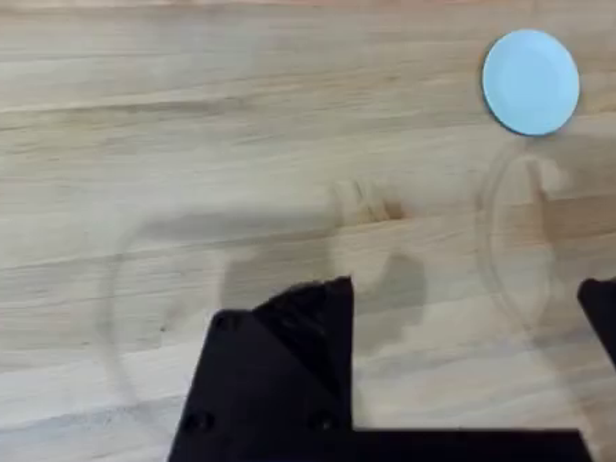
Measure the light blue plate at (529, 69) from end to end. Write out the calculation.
Physical size ≈ 11.3 cm
Edge pixels: (531, 31), (531, 134)
Apparent size = 134 - 31 = 103 px
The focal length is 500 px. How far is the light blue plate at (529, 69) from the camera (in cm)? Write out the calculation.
Distance = focal length * physical size / apparent size = 500 * 11.3 / 103 = 54.9 cm
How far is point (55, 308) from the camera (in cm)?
45.4
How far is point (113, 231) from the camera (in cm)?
46.5
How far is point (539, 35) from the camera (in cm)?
54.6
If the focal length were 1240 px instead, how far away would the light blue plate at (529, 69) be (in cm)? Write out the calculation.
Distance = focal length * physical size / apparent size = 1240 * 11.3 / 103 = 136.0 cm
